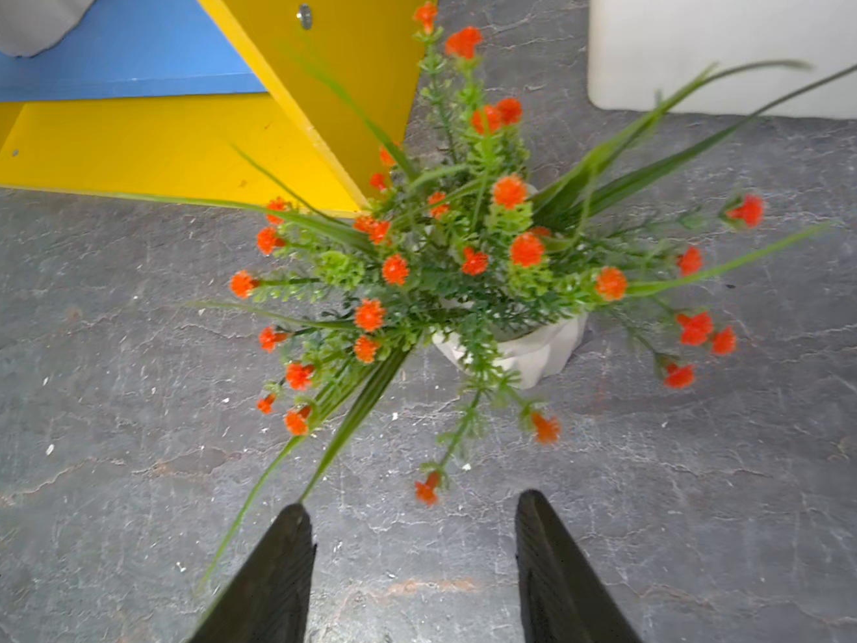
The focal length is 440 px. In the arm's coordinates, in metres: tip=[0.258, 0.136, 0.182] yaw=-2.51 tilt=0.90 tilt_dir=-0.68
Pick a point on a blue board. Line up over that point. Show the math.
Blue board: pixel (147, 45)
Spot straight below the gripper: (498, 506)
Error right in the image ≈ -0.162 m
Error up in the image ≈ 0.221 m
Image right, in the arm's axes = (cos(yaw), sin(yaw)) = (cos(-2.51), sin(-2.51)) = (-0.807, -0.590)
Image up, in the arm's axes = (-sin(yaw), cos(yaw)) = (0.590, -0.807)
Move = error right × image right + error up × image up = -0.162 × (-0.807, -0.590) + 0.221 × (0.590, -0.807) = (0.261, -0.083) m
Goal = tip + move = (0.258, 0.136) + (0.261, -0.083) = (0.519, 0.053) m
Length of the move = √(0.261² + (-0.083)²) = 0.274 m
Lined up already (within 0.02 m)? 0.274 ≥ 0.02, so no
